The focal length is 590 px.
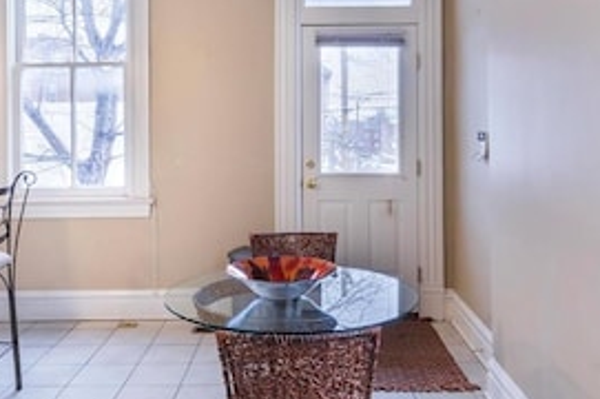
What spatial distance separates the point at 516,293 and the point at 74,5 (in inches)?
125

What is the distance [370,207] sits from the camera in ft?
12.7

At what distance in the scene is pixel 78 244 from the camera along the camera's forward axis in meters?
3.98

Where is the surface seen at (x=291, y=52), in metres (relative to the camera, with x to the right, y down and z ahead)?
(-0.05, -0.97, 3.72)

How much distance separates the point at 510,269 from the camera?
98.8 inches

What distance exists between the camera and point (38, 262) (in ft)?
13.1

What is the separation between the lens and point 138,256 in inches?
157

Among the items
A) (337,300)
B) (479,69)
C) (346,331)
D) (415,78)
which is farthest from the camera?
(415,78)

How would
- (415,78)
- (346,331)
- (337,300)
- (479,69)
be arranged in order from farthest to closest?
1. (415,78)
2. (479,69)
3. (337,300)
4. (346,331)

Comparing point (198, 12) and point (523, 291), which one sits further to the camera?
point (198, 12)

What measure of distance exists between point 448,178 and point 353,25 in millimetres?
1168

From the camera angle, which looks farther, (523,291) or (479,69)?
(479,69)

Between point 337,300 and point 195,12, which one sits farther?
point 195,12

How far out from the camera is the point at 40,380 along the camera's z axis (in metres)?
3.18

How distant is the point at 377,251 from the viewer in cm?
391

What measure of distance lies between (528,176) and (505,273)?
1.65 feet

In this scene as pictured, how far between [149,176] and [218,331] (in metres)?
2.33

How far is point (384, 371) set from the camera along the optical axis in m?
3.22

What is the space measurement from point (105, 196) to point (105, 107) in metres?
0.58

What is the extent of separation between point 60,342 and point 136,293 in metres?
0.53

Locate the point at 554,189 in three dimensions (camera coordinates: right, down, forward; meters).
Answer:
(0.88, -0.05, 2.04)

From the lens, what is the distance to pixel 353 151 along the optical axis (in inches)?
152

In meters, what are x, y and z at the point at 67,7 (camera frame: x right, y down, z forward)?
(-1.55, -1.29, 3.78)
